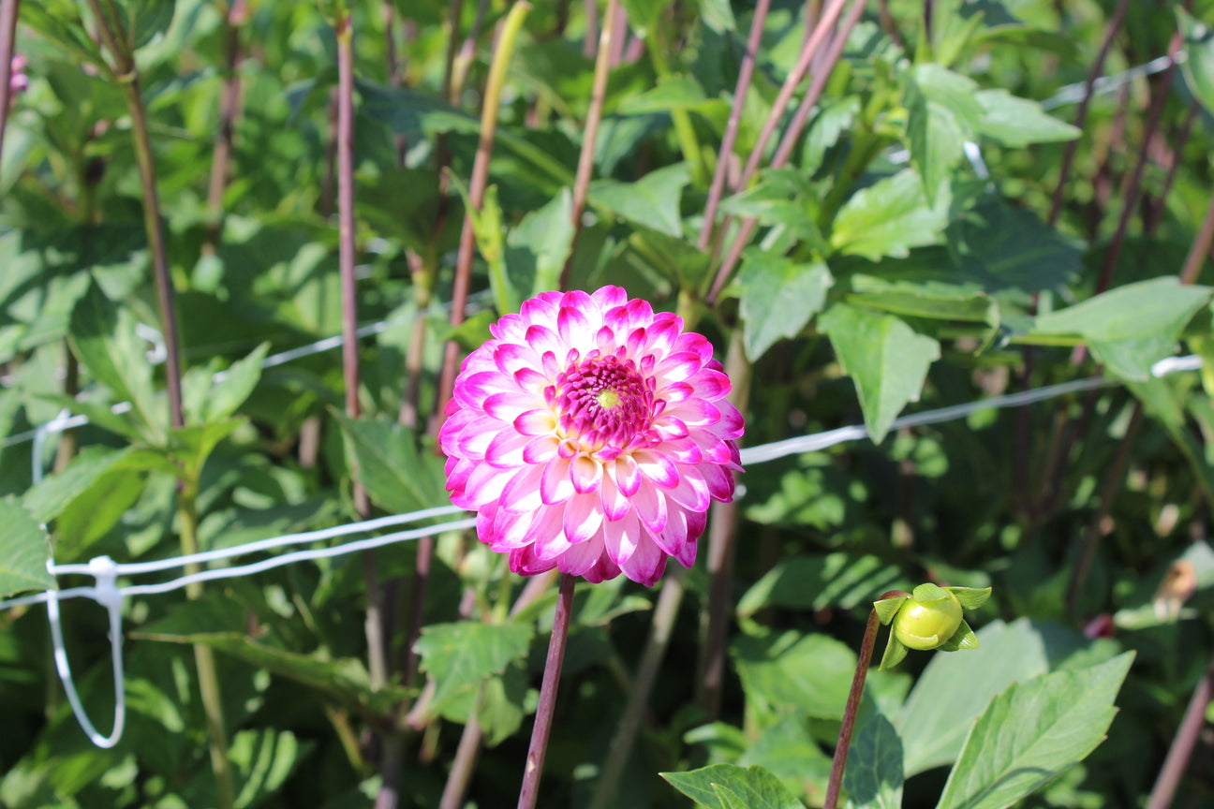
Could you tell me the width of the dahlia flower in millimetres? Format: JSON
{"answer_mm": 85}
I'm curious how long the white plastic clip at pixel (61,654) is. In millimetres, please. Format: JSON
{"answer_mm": 70}
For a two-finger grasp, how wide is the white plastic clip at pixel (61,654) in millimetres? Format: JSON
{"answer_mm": 25}
